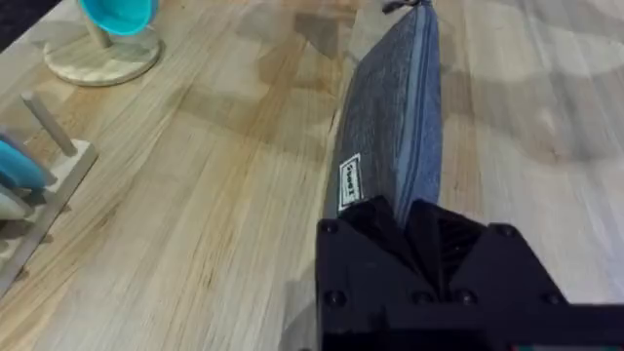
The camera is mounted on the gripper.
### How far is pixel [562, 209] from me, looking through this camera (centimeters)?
29.8

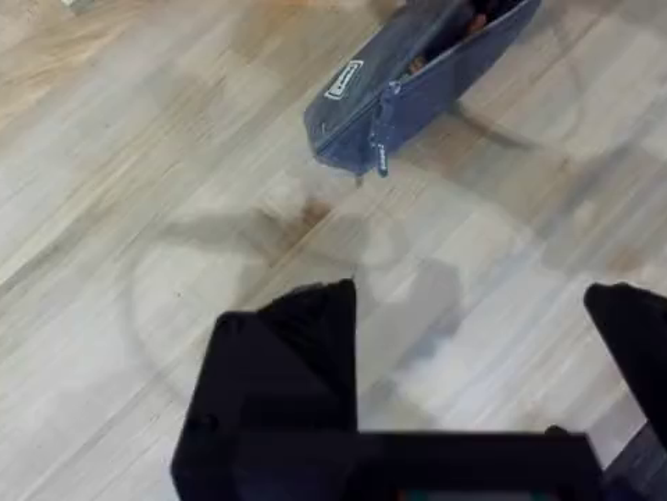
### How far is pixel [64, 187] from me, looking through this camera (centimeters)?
42.5

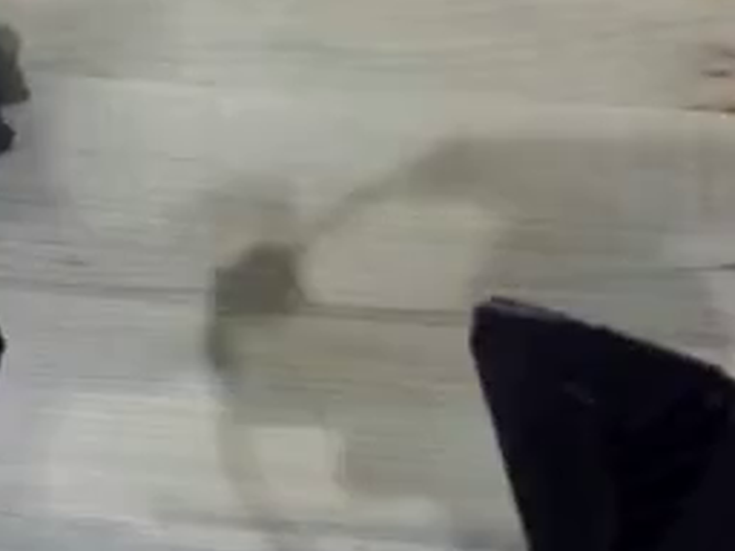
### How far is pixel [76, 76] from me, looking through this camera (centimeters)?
41.9

